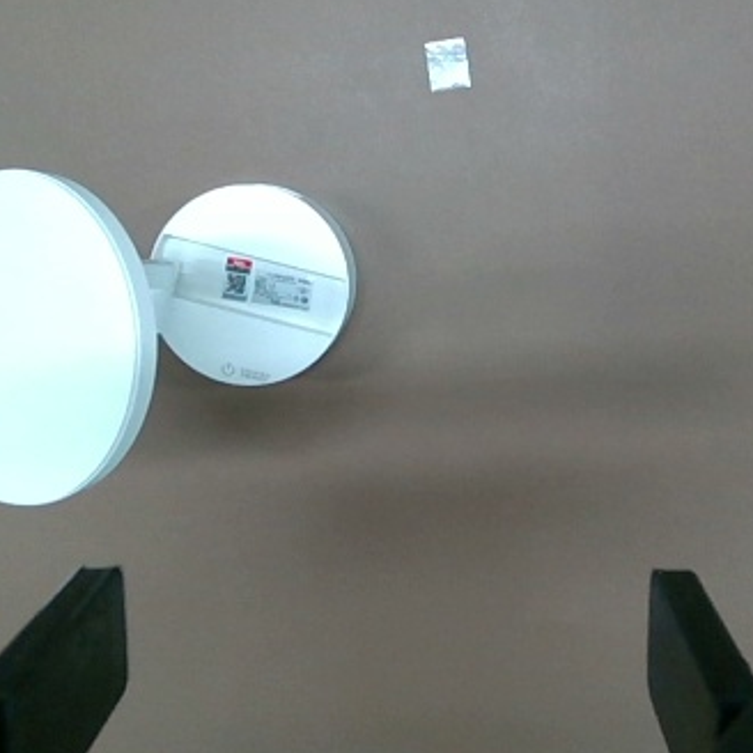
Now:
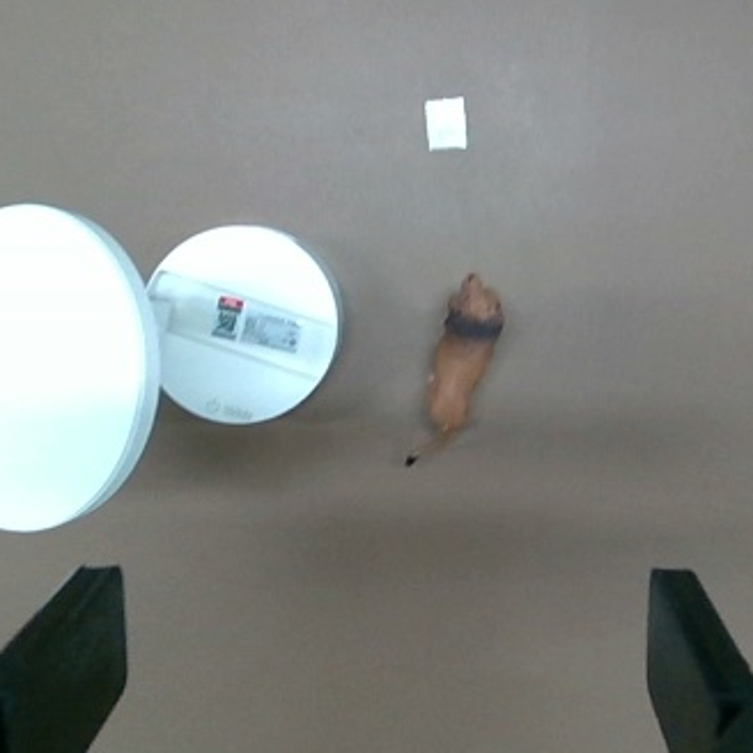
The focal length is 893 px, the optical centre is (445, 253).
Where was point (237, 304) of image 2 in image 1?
[245, 264]
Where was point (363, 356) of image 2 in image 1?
[379, 310]
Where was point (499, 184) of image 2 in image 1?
[506, 124]
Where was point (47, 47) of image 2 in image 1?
[32, 13]
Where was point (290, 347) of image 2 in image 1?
[302, 305]
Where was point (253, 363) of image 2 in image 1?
[266, 324]
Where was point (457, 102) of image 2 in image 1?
[458, 42]
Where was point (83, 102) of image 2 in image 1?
[74, 68]
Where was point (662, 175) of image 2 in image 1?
[675, 103]
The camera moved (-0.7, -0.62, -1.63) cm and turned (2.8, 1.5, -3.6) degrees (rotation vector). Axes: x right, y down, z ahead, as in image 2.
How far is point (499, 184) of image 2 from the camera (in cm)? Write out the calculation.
In image 1: (506, 124)
Lens distortion: small
Without the rotation = (506, 124) rotated by (-2.8, -1.5, 3.6) degrees = (489, 172)
Parallax in y = 172 − 184 = -12 px
Pixels from centre = 172 − 253 = -81 px
Depth = (focal length × move down − pixels from centre × move ahead) / parallax = (893 × (-0.62) − (-81) × (-1.63)) / (-12) = (-553.66 − 132.03) / (-12) = -685.69 / (-12) = 57.1 cm
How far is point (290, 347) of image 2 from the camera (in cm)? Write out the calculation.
In image 1: (302, 305)
Lens distortion: small
Without the rotation = (302, 305) rotated by (-2.8, -1.5, 3.6) degrees = (273, 339)
Parallax in x = 273 − 290 = -17 px
Pixels from centre = 273 − 445 = -172 px
Depth = (focal length × move right − pixels from centre × move ahead) / parallax = (893 × (-0.7) − (-172) × (-1.63)) / (-17) = (-625.1 − 280.36) / (-17) = -905.46 / (-17) = 53.3 cm
